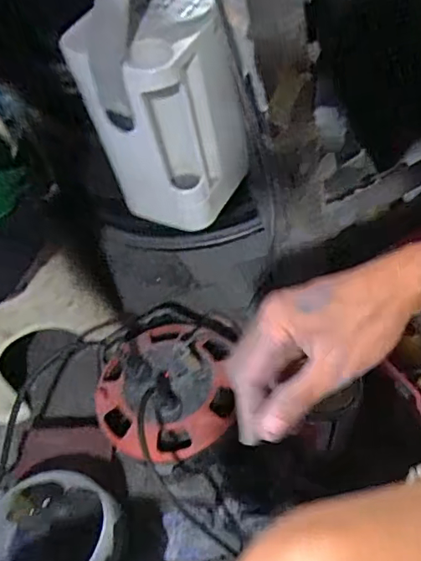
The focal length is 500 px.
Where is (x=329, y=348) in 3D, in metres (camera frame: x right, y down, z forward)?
(0.076, 0.045, 0.306)

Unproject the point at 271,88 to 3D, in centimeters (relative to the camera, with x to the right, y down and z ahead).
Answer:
(6.3, -15.4, 48.8)

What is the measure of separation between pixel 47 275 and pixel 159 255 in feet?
0.776

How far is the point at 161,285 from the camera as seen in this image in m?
0.882

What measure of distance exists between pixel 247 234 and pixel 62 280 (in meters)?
0.323

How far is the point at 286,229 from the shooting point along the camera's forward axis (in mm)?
601

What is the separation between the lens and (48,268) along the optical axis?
2.323 feet

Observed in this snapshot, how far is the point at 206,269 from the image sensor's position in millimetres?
897

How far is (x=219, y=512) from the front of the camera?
625mm

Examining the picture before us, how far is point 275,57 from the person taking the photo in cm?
47.2

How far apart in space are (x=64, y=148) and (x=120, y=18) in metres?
0.535

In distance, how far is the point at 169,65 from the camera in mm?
441

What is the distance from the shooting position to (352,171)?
0.809 meters

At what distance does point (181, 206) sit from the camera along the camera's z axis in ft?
1.748

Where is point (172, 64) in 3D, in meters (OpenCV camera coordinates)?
(-0.017, -0.148, 0.441)

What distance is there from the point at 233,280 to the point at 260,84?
438 millimetres
